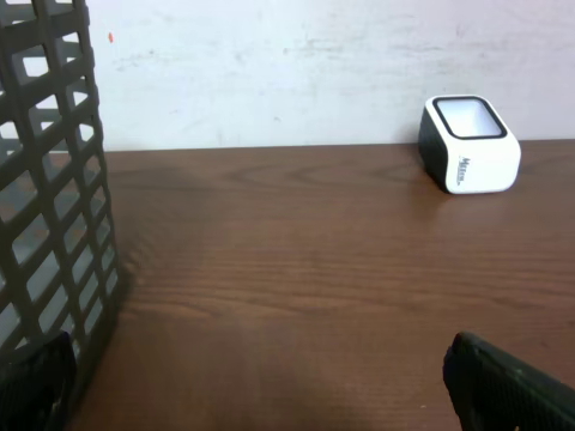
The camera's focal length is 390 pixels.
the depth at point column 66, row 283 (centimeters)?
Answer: 20.5 centimeters.
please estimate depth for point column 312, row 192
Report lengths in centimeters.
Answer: 49.3 centimeters.
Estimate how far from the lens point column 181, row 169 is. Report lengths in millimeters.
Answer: 545 millimeters.
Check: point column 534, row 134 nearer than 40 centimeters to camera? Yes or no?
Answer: No.
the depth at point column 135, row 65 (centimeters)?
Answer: 51.9 centimeters.
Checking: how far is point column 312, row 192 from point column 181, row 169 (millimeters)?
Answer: 192 millimeters.
